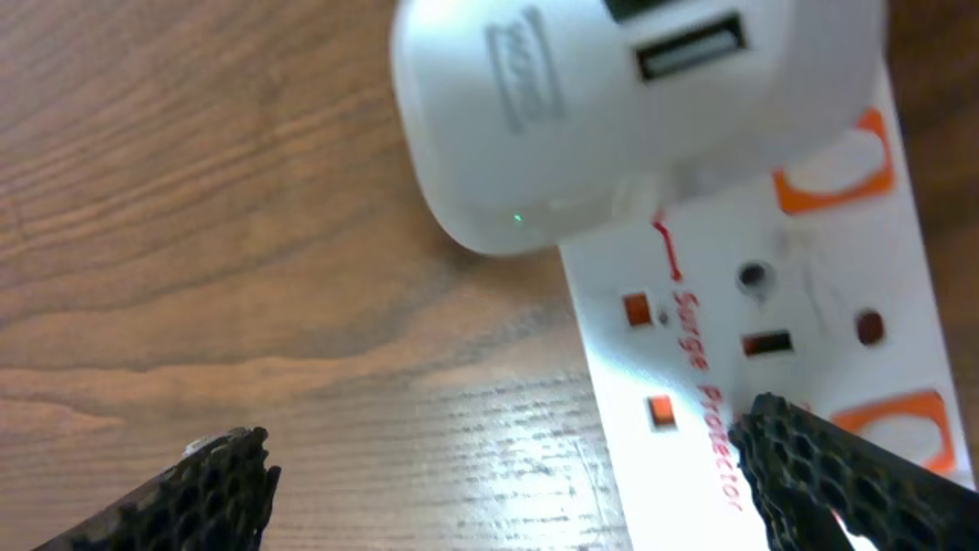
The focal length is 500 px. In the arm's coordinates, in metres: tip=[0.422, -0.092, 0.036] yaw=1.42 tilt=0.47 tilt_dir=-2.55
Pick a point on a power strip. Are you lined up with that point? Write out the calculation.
Power strip: pixel (756, 296)
Going straight down, the gripper lands at: (541, 381)
Gap right in the image ≈ 0.049 m
Gap up in the image ≈ 0.031 m
Image right, in the arm's axes = (cos(yaw), sin(yaw)) = (cos(1.42), sin(1.42)) = (0.150, 0.989)
Image up, in the arm's axes = (-sin(yaw), cos(yaw)) = (-0.989, 0.150)
Move = gap right × image right + gap up × image up = 0.049 × (0.150, 0.989) + 0.031 × (-0.989, 0.150) = (-0.023, 0.053) m
Goal = tip + move = (0.422, -0.092) + (-0.023, 0.053) = (0.399, -0.039) m
Length of the move = √((-0.023)² + 0.053²) = 0.058 m
Lined up (within 0.02 m)? 0.058 ≥ 0.02, so no
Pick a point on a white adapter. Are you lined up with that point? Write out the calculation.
White adapter: pixel (592, 107)
Going straight down, the gripper lands at: (541, 381)
Gap right in the image ≈ 0.021 m
Gap up in the image ≈ 0.060 m
Image right, in the arm's axes = (cos(yaw), sin(yaw)) = (cos(1.42), sin(1.42)) = (0.150, 0.989)
Image up, in the arm's axes = (-sin(yaw), cos(yaw)) = (-0.989, 0.150)
Move = gap right × image right + gap up × image up = 0.021 × (0.150, 0.989) + 0.060 × (-0.989, 0.150) = (-0.056, 0.030) m
Goal = tip + move = (0.422, -0.092) + (-0.056, 0.030) = (0.366, -0.062) m
Length of the move = √((-0.056)² + 0.030²) = 0.064 m
Lined up (within 0.02 m)? 0.064 ≥ 0.02, so no
